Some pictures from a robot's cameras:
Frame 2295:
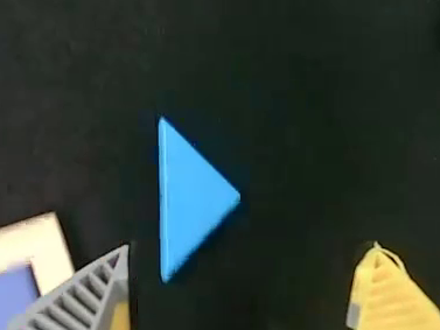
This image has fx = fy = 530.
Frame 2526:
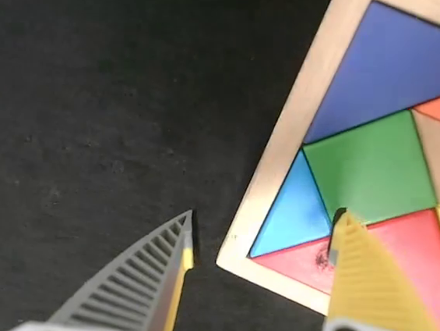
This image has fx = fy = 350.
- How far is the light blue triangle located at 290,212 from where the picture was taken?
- Looks like 137 mm.
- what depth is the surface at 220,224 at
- It's roughly 145 mm from the lens.
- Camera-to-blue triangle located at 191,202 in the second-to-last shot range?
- It's about 164 mm away.
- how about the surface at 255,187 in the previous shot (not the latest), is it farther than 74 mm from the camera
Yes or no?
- yes
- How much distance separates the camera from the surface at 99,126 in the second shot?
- Roughly 140 mm.
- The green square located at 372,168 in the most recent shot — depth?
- Somewhere near 125 mm.
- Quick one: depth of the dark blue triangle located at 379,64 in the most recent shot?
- Roughly 115 mm.
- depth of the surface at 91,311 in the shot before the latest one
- The camera is 105 mm from the surface at 91,311 in the shot before the latest one.
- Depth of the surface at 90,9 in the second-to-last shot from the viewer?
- The surface at 90,9 in the second-to-last shot sits about 160 mm away.
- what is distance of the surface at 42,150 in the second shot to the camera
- Around 149 mm.
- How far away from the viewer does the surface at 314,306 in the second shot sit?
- It's roughly 148 mm from the lens.
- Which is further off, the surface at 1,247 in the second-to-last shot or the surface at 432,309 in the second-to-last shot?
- It's the surface at 1,247 in the second-to-last shot.
